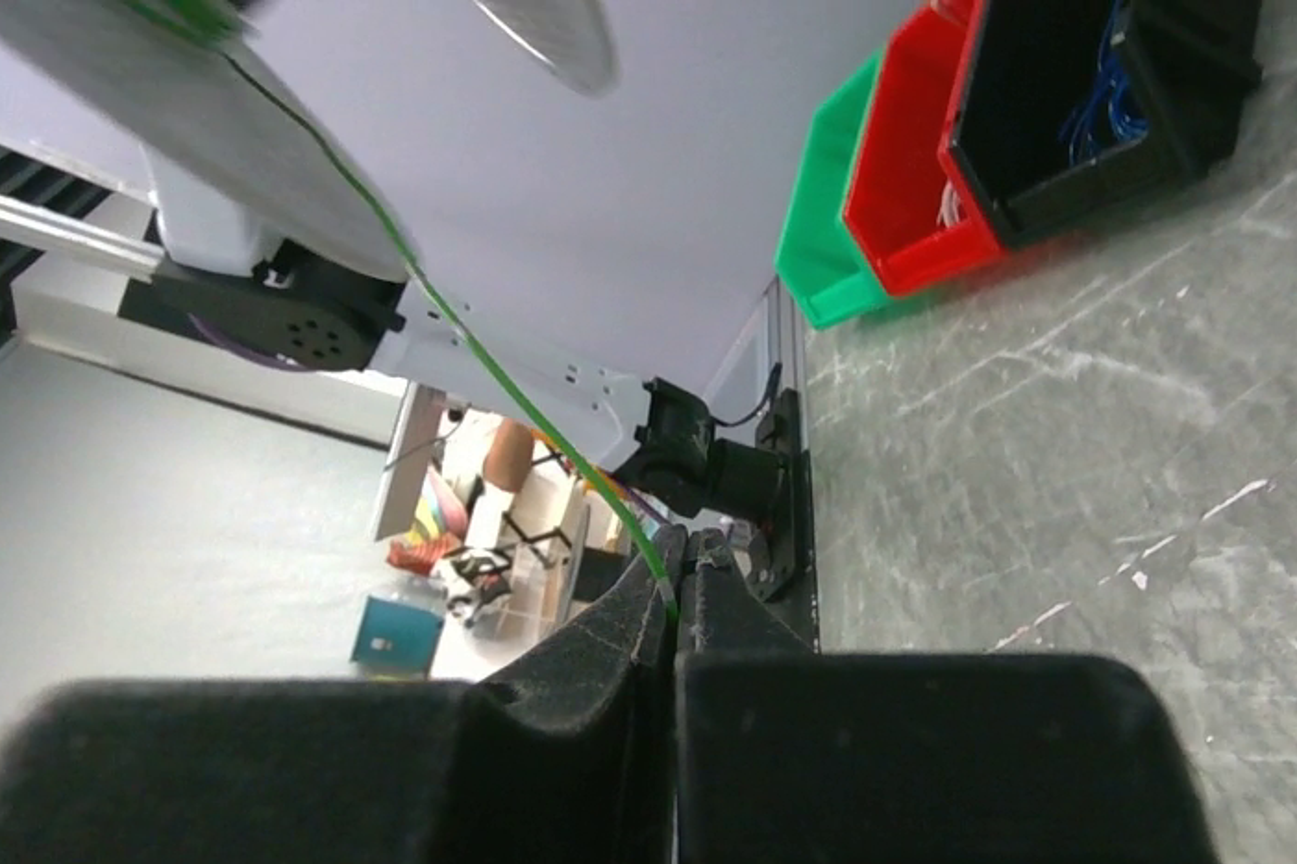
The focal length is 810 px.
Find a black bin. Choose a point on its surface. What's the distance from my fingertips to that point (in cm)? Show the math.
Where the fingertips would meet: at (692, 541), depth ≈ 14.9 cm
Black bin: at (994, 147), depth ≈ 42.6 cm
Ahead = object depth − fingertip depth = 42.6 − 14.9 = 27.7 cm
Right of the fingertips ≈ 15.0 cm
Down from the fingertips ≈ -17.5 cm
Distance = √(ahead² + right² + down²) = √(27.7² + 15.0² + (-17.5)²) = 36.0 cm
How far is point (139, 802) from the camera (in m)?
0.03
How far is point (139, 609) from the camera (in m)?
2.83
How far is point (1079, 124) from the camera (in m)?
0.42
